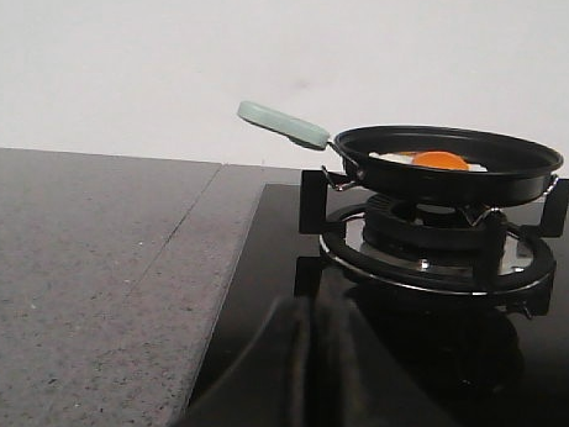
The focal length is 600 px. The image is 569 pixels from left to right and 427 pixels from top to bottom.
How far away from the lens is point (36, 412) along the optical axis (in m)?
0.274

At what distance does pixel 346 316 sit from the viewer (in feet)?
0.358

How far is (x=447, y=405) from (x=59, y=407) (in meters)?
0.175

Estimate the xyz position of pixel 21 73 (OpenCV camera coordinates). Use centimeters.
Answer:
(-30.3, -16.2, 72.2)

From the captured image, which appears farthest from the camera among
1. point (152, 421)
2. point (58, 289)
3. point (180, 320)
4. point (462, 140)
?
point (462, 140)

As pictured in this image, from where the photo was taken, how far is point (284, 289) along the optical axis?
0.398 metres

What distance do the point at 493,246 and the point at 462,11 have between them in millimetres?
393

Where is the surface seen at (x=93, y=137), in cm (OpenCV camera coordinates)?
(-22.9, -9.1, 74.4)

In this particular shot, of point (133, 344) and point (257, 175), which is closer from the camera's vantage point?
point (133, 344)

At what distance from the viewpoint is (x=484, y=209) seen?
395 millimetres

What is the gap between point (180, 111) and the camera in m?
0.728

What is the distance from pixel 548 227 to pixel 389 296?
7.00 inches

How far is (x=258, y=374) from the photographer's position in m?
0.088

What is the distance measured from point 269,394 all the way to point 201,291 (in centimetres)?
32.1

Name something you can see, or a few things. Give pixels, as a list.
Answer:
- fried egg (430, 159)

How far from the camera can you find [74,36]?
0.705m

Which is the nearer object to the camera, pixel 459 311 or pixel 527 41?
pixel 459 311

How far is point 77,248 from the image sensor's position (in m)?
0.459
